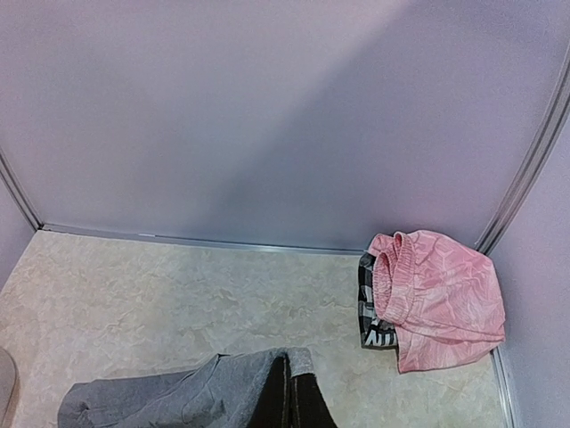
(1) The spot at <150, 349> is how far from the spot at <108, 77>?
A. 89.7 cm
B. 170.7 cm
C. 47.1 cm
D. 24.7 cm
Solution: C
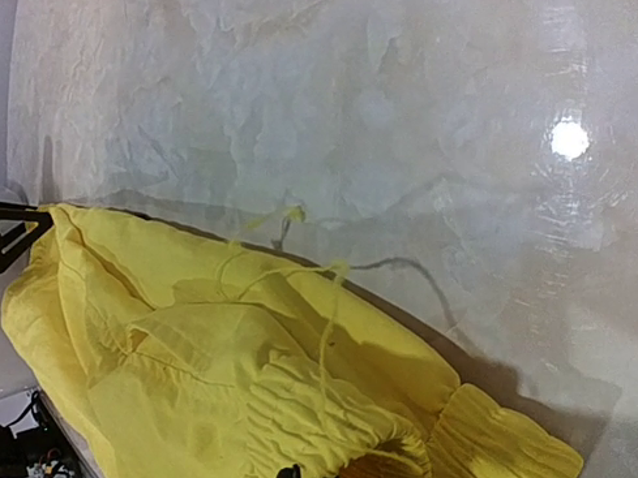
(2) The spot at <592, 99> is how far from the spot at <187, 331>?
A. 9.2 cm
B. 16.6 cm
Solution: B
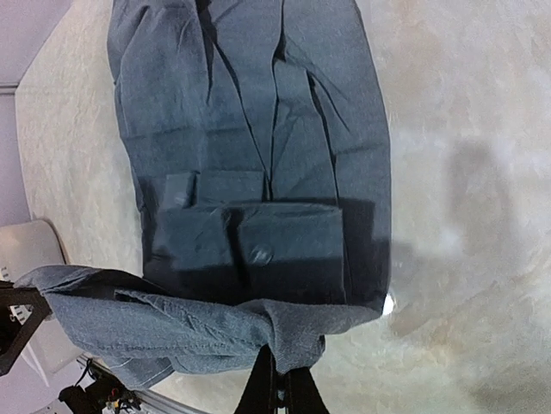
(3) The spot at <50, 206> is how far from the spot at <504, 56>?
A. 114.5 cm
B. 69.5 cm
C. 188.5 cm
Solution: B
